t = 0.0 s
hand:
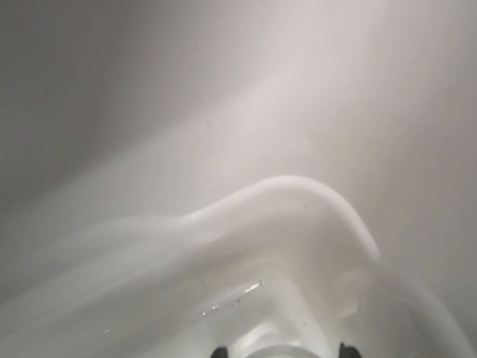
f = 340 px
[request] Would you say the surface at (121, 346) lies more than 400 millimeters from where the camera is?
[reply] no
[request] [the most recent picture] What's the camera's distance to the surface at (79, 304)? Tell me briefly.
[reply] Looks like 182 millimeters.
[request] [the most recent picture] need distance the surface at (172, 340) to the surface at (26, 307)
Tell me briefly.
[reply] Approximately 72 millimeters.
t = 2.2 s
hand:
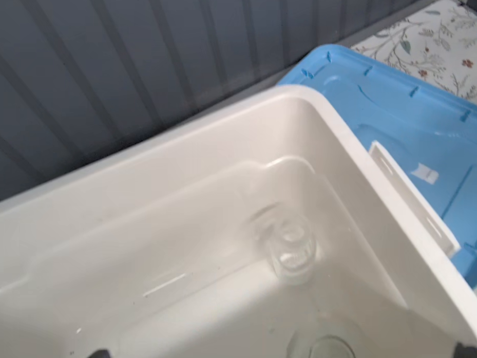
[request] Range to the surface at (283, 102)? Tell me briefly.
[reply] About 274 millimeters from the camera.
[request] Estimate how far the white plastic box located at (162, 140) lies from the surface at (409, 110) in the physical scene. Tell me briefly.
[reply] Just about 348 millimeters.
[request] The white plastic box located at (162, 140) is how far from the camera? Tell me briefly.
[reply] Approximately 268 millimeters.
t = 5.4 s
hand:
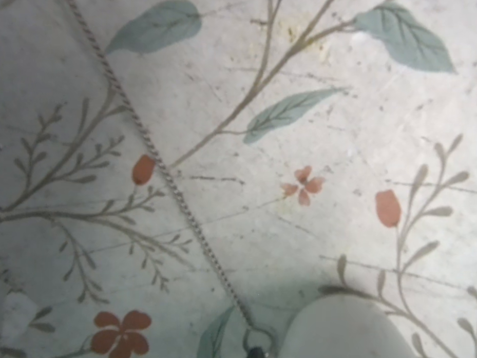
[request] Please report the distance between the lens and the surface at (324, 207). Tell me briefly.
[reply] About 100 millimeters.
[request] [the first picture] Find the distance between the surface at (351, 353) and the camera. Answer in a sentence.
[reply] I'd say 86 millimeters.
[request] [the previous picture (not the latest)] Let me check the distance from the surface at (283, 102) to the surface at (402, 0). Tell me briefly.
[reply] Best guess: 477 millimeters.
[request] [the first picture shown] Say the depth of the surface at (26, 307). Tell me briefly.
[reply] 183 millimeters from the camera.
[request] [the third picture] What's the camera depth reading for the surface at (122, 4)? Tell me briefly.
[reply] Estimated at 95 millimeters.
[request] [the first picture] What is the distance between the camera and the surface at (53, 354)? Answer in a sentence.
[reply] I'd say 176 millimeters.
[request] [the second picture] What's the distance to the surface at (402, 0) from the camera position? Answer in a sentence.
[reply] The surface at (402, 0) sits about 587 millimeters away.
